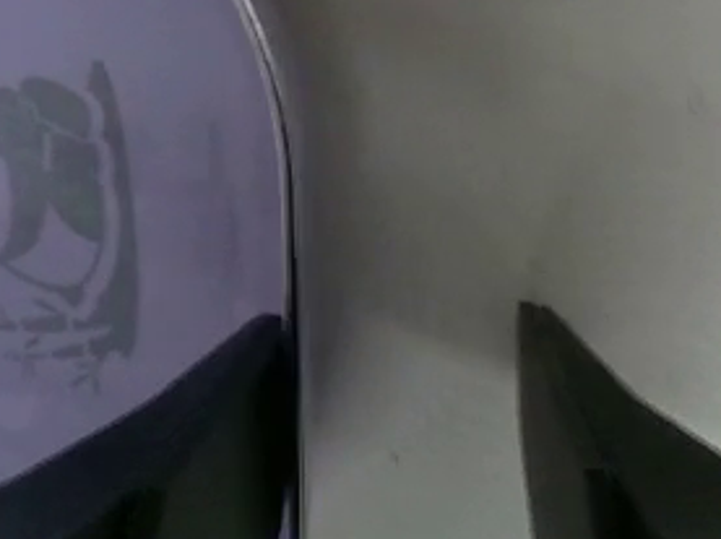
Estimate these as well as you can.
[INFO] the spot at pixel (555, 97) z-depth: 13.8 cm.
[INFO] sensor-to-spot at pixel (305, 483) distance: 17.7 cm.
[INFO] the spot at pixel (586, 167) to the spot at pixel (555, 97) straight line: 1.1 cm.
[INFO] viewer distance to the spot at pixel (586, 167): 14.0 cm.
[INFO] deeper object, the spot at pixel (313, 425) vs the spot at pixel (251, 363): The spot at pixel (313, 425).
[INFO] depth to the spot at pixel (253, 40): 14.4 cm.
